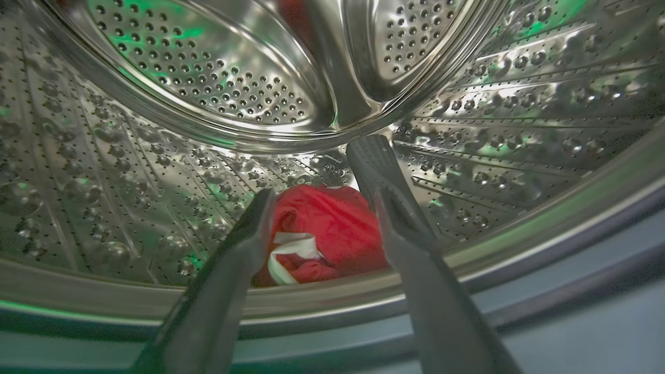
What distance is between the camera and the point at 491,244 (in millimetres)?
166

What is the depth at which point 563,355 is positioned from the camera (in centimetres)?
11.5

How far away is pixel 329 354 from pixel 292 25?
34.2cm

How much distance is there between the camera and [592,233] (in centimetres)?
12.9

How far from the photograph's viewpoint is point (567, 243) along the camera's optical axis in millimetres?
136

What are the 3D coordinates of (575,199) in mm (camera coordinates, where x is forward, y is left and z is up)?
(144, -144, -11)

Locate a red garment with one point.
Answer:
[328,234]

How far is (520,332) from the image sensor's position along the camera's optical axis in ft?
0.43

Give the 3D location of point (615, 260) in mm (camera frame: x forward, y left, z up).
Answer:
(117, -139, -39)

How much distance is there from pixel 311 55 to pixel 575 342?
14.21 inches

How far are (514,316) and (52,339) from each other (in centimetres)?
21.8

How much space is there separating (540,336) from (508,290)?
0.03 m

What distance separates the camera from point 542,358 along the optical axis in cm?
11.9

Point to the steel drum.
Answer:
(207, 78)

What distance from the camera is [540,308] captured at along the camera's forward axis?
0.433 feet

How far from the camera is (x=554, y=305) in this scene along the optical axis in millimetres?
129
